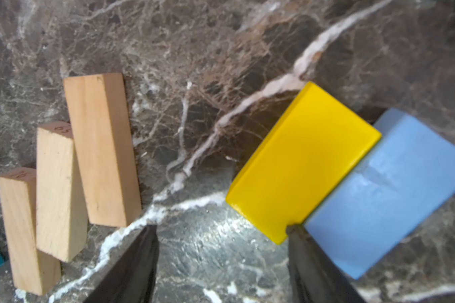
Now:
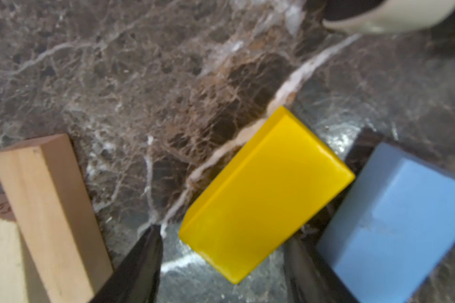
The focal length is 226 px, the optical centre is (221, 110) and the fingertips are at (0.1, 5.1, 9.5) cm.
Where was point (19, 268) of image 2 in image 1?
[68, 180]
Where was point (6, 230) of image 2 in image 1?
[64, 145]
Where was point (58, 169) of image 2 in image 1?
[113, 98]
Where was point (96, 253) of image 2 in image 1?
[130, 182]
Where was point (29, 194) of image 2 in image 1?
[87, 115]
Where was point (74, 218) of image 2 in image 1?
[119, 143]
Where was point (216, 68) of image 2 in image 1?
[253, 25]
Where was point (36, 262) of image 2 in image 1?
[83, 177]
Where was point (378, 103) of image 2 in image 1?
[397, 68]
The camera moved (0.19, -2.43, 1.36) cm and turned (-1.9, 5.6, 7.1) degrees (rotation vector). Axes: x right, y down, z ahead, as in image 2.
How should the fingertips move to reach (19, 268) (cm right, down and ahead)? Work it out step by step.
Same point in image 1: (68, 180)
Lens distortion: small
With the camera's turn undone = (68, 180) rotated by (1.9, -5.6, -7.1) degrees = (46, 198)
Disparity in y = 198 − 268 = -70 px
Pixels from centre = 198 − 110 = 88 px
Depth = (focal length × move down − pixels from centre × move ahead) ÷ disparity = (226 × (-2.43) − 88 × 1.36) ÷ (-70) = (-549.18 − 119.68) ÷ (-70) = -668.86 ÷ (-70) = 9.6 cm
Right of the camera ≈ -8.6 cm
Down from the camera ≈ 6.3 cm
Offset = (right, down, depth) − fingertips = (-8.6, 6.3, 9.6) − (0.1, 5.1, 9.5) = (-8.7, 1.2, 0.1) cm
Would closing now pinch that exact spot? no
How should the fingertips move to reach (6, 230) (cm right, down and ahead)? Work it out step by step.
Same point in image 1: (64, 145)
Lens distortion: small
With the camera's turn undone = (64, 145) rotated by (1.9, -5.6, -7.1) degrees = (36, 162)
Disparity in y = 162 − 230 = -68 px
Pixels from centre = 162 − 110 = 52 px
Depth = (focal length × move down − pixels from centre × move ahead) ÷ disparity = (226 × (-2.43) − 52 × 1.36) ÷ (-68) = (-549.18 − 70.72) ÷ (-68) = -619.9 ÷ (-68) = 9.1 cm
Right of the camera ≈ -8.7 cm
Down from the camera ≈ 4.5 cm
Offset = (right, down, depth) − fingertips = (-8.7, 4.5, 9.1) − (0.1, 5.1, 9.5) = (-8.8, -0.6, -0.4) cm
Would closing now pinch that exact spot? no
